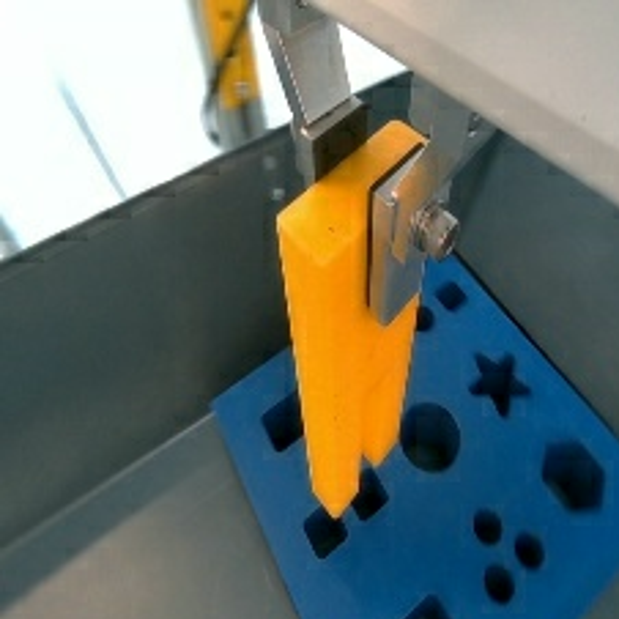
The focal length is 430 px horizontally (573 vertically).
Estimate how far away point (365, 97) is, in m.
0.337
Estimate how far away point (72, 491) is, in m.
0.337
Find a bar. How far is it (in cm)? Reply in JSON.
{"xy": [343, 316], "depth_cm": 14.7}
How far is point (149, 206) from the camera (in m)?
0.293
